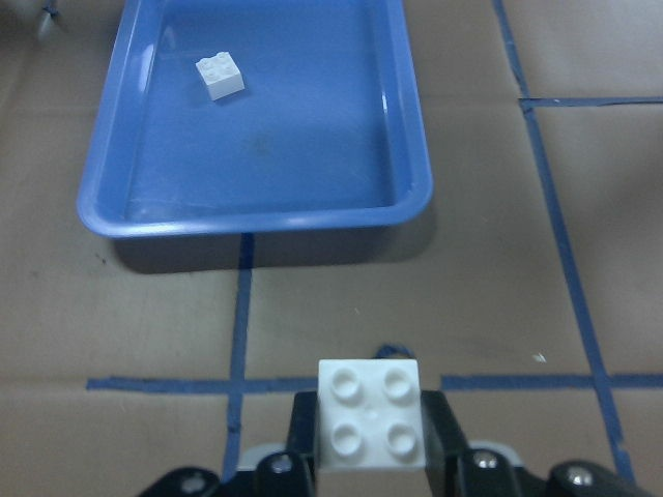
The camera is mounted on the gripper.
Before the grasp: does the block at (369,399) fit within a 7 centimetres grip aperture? Yes.
